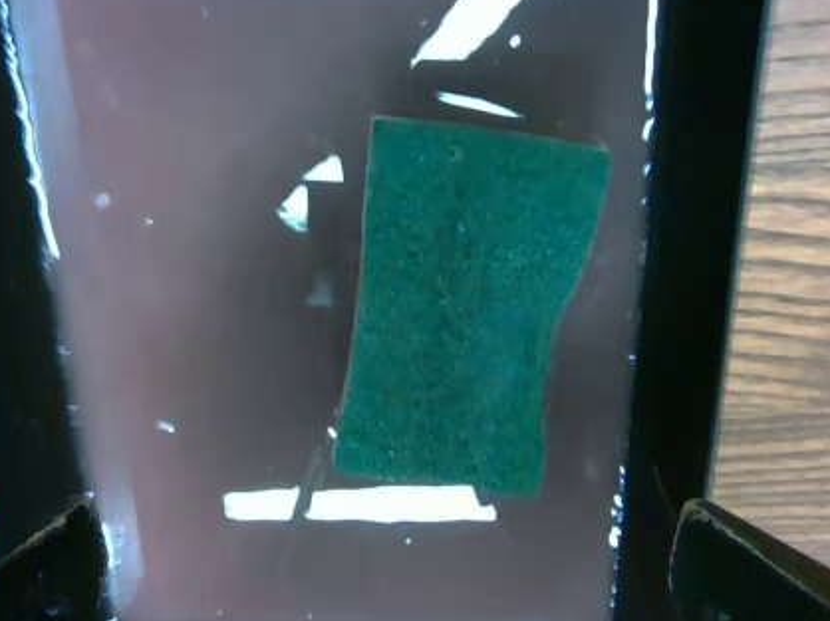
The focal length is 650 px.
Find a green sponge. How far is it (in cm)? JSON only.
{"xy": [481, 197], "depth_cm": 14.8}
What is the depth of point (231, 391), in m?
0.197
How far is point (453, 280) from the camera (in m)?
0.157
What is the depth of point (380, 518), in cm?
20.6
